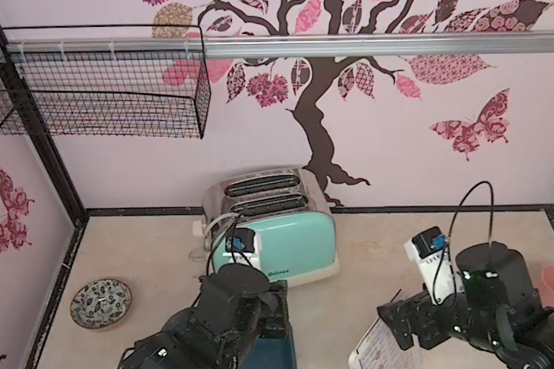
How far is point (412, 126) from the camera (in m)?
1.116
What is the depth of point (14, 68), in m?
0.942
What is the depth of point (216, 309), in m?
0.519
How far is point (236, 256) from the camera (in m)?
0.610
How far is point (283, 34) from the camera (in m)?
0.949
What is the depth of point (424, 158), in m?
1.183
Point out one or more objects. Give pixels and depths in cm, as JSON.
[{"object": "black wire basket", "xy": [71, 77], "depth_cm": 95.6}, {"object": "aluminium rail back horizontal", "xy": [182, 48], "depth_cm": 92.4}]
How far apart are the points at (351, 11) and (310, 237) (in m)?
0.419
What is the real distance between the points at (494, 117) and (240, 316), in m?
0.837
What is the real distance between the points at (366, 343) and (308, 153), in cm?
55.8
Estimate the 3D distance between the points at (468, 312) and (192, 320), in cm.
31.9
